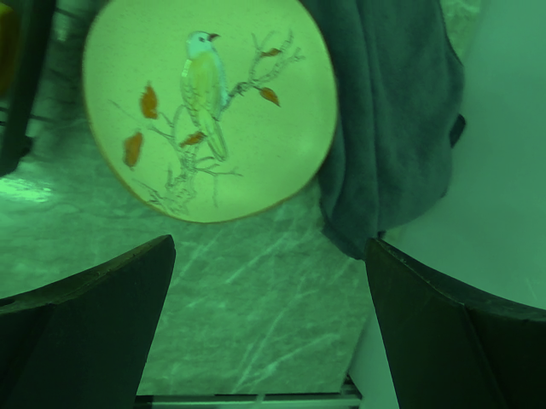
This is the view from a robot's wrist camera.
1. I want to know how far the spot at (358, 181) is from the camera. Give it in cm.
Depth: 33.0 centimeters.
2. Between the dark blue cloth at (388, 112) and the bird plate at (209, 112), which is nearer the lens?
The bird plate is nearer.
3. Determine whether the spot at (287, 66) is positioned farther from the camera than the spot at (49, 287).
yes
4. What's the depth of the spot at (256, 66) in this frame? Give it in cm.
Roughly 28.4 centimeters.
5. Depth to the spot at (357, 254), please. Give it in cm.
Around 34.8 centimeters.
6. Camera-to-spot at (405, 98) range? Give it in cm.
It's roughly 34.6 centimeters from the lens.
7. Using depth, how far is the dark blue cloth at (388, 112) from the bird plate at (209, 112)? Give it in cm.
Around 17.7 centimeters.
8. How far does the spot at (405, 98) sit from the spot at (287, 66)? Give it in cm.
Roughly 13.7 centimeters in a straight line.
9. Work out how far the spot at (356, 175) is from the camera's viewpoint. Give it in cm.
Approximately 32.8 centimeters.
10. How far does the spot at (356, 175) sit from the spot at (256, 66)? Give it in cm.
Somewhere around 13.7 centimeters.
